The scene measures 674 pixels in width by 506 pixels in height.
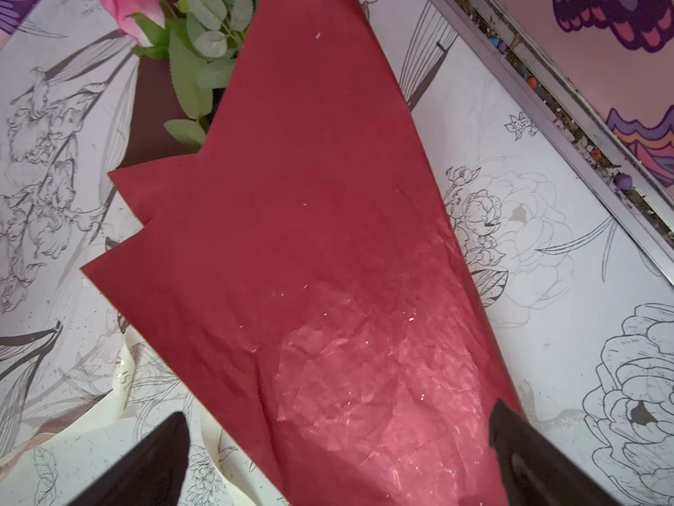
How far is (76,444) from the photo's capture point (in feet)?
1.06

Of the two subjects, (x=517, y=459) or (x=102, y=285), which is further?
(x=102, y=285)

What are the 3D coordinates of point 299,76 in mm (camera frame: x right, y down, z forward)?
(-26, -116, 217)

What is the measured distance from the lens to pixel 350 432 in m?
0.20

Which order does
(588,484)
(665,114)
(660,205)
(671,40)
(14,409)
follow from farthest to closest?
(14,409)
(660,205)
(665,114)
(671,40)
(588,484)

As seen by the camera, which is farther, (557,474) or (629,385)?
(629,385)

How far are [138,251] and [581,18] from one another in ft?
1.19

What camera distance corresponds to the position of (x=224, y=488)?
286 mm

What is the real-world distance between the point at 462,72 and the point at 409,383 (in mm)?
222

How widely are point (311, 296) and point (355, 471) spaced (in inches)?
4.21

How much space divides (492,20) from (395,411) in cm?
32.2

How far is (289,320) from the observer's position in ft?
0.72

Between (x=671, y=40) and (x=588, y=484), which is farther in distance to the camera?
(x=671, y=40)

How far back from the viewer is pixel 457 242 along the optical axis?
0.646 feet

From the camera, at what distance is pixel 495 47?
0.922 ft

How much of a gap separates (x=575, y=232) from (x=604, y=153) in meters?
0.09

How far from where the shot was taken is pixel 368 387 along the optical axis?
204mm

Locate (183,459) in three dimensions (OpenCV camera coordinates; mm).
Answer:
(-46, 58, 93)

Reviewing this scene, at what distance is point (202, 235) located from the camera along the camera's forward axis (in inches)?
9.64

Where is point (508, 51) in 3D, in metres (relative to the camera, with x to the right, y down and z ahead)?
(0.155, -0.170, 0.278)

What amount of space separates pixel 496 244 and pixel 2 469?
0.56 meters

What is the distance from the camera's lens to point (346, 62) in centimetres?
20.7

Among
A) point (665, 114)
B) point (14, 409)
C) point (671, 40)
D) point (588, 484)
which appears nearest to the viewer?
point (588, 484)
